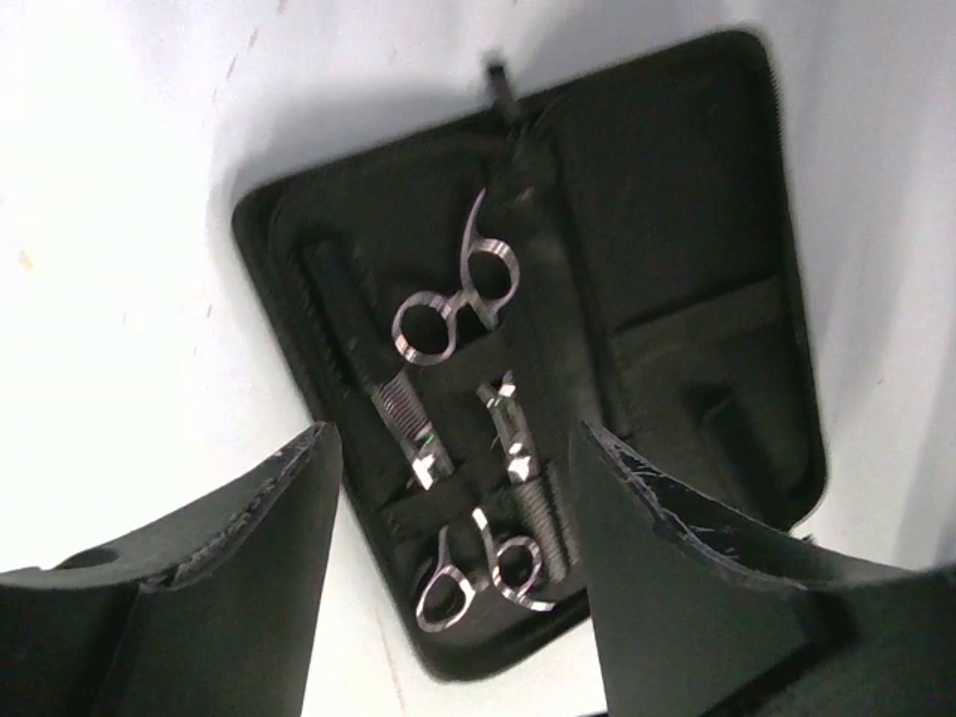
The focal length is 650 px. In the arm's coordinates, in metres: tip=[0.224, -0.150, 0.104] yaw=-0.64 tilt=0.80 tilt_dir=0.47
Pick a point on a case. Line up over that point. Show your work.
Case: pixel (620, 171)
Where the gripper would land: (355, 375)
Offset right in the picture ≈ 0.109 m
Offset up in the picture ≈ 0.074 m
Picture right, in the arm's axes = (cos(yaw), sin(yaw)) = (cos(-0.64), sin(-0.64)) = (0.802, -0.597)
Picture up, in the arm's axes = (-sin(yaw), cos(yaw)) = (0.597, 0.802)
Move = offset right · picture right + offset up · picture up = 0.109 · (0.802, -0.597) + 0.074 · (0.597, 0.802) = (0.132, -0.006) m
Goal = tip + move = (0.224, -0.150) + (0.132, -0.006) = (0.356, -0.156) m
Length of the move = √(0.132² + (-0.006)²) = 0.132 m
Already lined up (within 0.02 m)? 0.132 ≥ 0.02, so no
